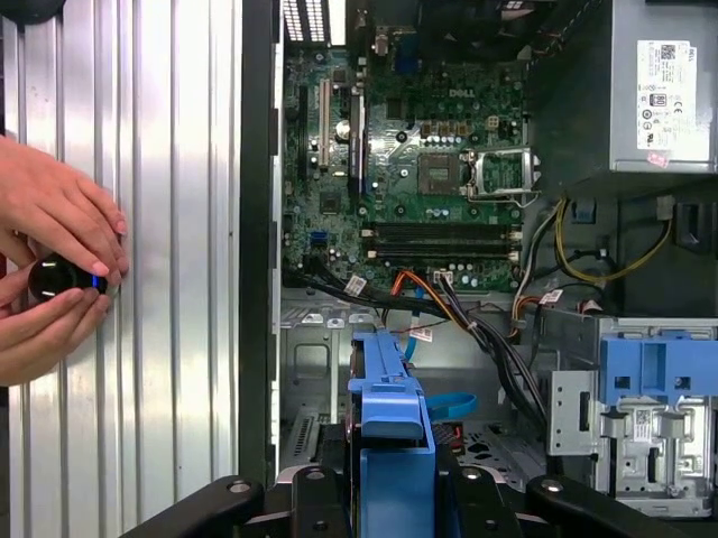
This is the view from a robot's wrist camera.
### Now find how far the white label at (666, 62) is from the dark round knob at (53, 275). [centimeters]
53.7 centimeters

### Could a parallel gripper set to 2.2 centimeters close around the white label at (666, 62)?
No

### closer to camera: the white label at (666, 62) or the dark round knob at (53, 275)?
The white label

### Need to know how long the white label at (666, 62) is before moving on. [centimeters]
7.7 centimeters

